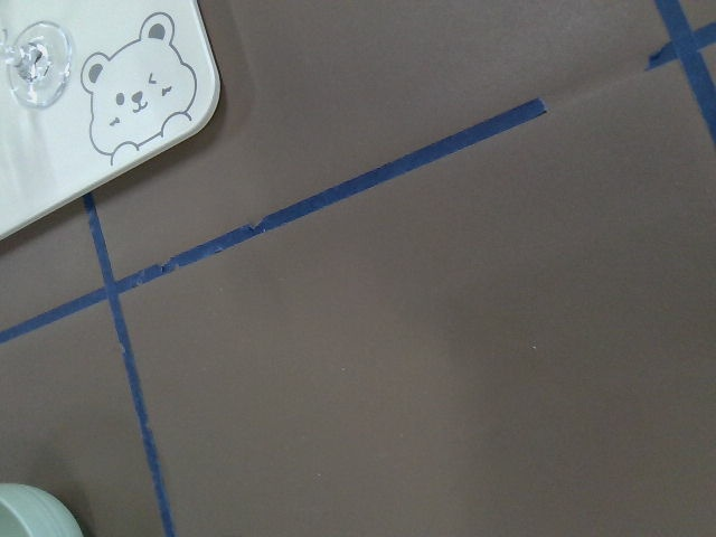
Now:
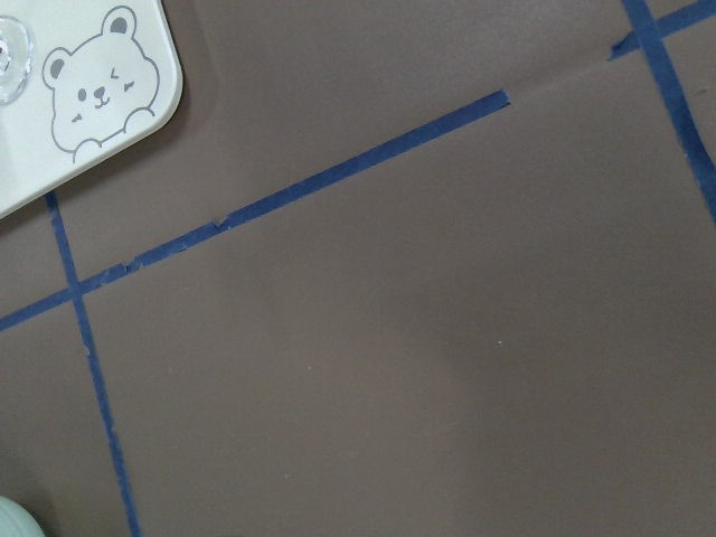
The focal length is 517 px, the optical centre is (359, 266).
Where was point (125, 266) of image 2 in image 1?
[161, 267]
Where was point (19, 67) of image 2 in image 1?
[58, 72]
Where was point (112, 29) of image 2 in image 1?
[150, 35]
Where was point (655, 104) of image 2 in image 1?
[691, 114]
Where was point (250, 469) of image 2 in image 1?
[282, 467]
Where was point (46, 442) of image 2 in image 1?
[81, 437]
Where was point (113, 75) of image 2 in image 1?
[151, 80]
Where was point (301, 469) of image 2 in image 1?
[333, 468]
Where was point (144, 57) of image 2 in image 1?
[182, 63]
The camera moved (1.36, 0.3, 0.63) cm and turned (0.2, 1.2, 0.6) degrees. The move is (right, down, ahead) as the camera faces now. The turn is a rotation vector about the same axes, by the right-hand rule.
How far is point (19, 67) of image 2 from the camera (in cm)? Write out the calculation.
Match in image 1: (58, 72)
Lens distortion: small
Without the rotation = (58, 72) rotated by (-0.2, -1.2, -0.6) degrees = (42, 75)
Shift in x = 42 - 19 = 23 px
Pixels from centre = 42 - 359 = -317 px
Depth = (focal length * move right - pixels from centre * move ahead) / shift = (517 * 1.36 - (-317) * 0.63) / 23 = (703.12 - (-199.71)) / 23 = 902.83 / 23 = 39.3 cm
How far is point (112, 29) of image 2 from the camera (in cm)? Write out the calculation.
Match in image 1: (150, 35)
Lens distortion: small
Without the rotation = (150, 35) rotated by (-0.2, -1.2, -0.6) degrees = (135, 37)
Shift in x = 135 - 112 = 23 px
Pixels from centre = 135 - 359 = -224 px
Depth = (focal length * move right - pixels from centre * move ahead) / shift = (517 * 1.36 - (-224) * 0.63) / 23 = (703.12 - (-141.12)) / 23 = 844.24 / 23 = 36.7 cm
